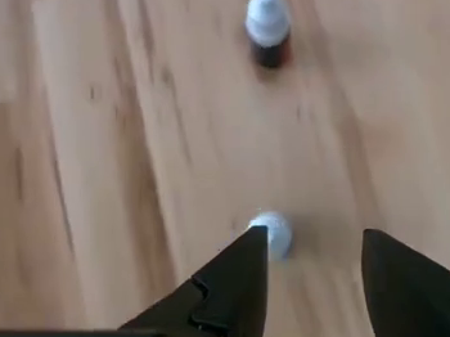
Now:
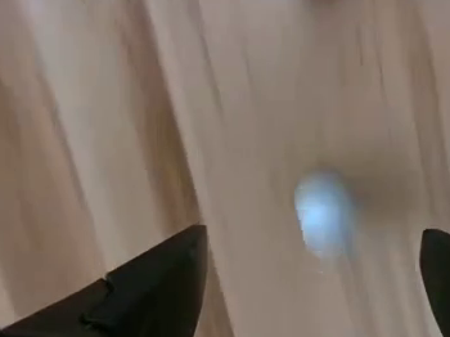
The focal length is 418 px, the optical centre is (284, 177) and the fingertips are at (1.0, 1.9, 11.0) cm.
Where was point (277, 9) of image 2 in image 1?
[237, 97]
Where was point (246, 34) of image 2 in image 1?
[212, 110]
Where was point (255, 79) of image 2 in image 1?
[218, 144]
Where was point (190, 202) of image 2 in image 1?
[162, 244]
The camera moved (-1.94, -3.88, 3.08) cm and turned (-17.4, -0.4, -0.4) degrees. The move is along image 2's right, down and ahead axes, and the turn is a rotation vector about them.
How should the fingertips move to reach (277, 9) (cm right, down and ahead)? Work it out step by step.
Same point in image 1: (237, 97)
Lens distortion: small
Without the rotation = (237, 97) rotated by (17.4, 0.4, 0.4) degrees = (236, -48)
Shift in y = -48 - 9 = -57 px
Pixels from centre = -48 - 177 = -225 px
Depth = (focal length · move down - pixels from centre · move ahead) / shift = (418 · (-3.88) - (-225) · 3.08) / (-57) = (-1621.84 - (-693)) / (-57) = -928.84 / (-57) = 16.3 cm
Right of the camera = (x - centre x) · depth / focal length = (277 - 284) · 16.3 / 418 = -0.3 cm
Down from the camera = (y - centre y) · depth / focal length = (9 - 177) · 16.3 / 418 = -6.6 cm
From the fingertips = (right, down, depth) - fingertips = (-0.3, -6.6, 16.3) - (1.0, 1.9, 11.0) = (-1.3, -8.5, 5.3) cm
Is that point where the fingertips would close? no
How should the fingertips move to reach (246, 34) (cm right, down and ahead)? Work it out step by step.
Same point in image 1: (212, 110)
Lens distortion: small
Without the rotation = (212, 110) rotated by (17.4, 0.4, 0.4) degrees = (209, -32)
Shift in y = -32 - 34 = -66 px
Pixels from centre = -32 - 177 = -209 px
Depth = (focal length · move down - pixels from centre · move ahead) / shift = (418 · (-3.88) - (-209) · 3.08) / (-66) = (-1621.84 - (-643.72)) / (-66) = -978.12 / (-66) = 14.8 cm
Right of the camera = (x - centre x) · depth / focal length = (246 - 284) · 14.8 / 418 = -1.3 cm
Down from the camera = (y - centre y) · depth / focal length = (34 - 177) · 14.8 / 418 = -5.1 cm
From the fingertips = (right, down, depth) - fingertips = (-1.3, -5.1, 14.8) - (1.0, 1.9, 11.0) = (-2.3, -7.0, 3.8) cm
Is that point where the fingertips would close? no
